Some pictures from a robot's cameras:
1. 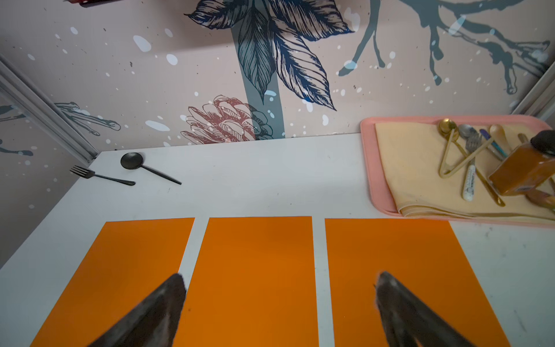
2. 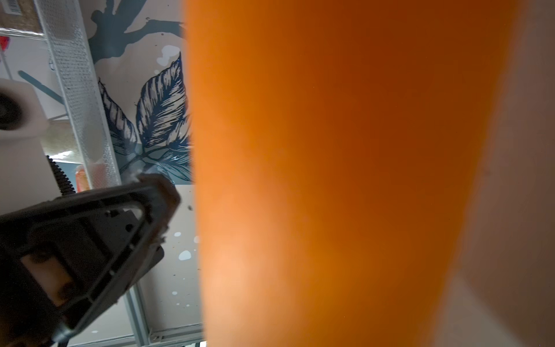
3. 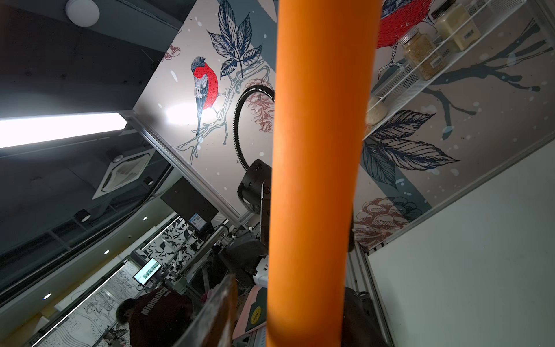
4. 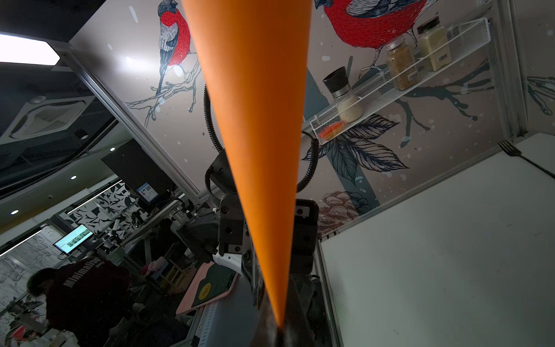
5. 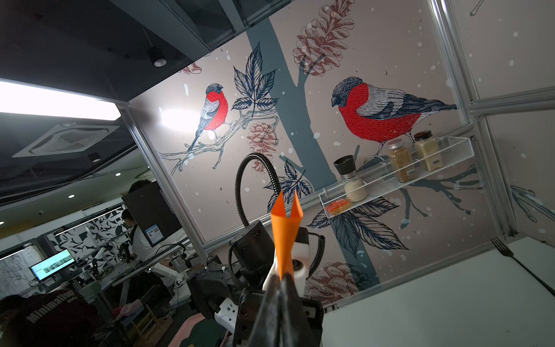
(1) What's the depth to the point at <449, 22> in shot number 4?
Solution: Around 20.8 inches.
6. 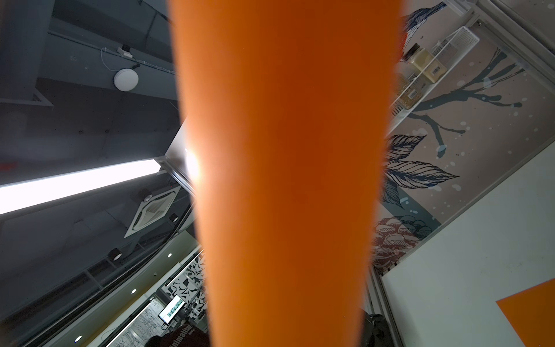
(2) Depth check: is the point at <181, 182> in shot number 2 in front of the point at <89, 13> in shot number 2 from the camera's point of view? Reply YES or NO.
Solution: NO.
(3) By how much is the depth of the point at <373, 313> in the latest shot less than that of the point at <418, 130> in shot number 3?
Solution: 21.2 inches.
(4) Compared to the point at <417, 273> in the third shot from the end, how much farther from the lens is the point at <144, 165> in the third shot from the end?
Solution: Around 13.0 inches.
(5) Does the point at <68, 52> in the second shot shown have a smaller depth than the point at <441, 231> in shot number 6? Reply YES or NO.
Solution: YES.
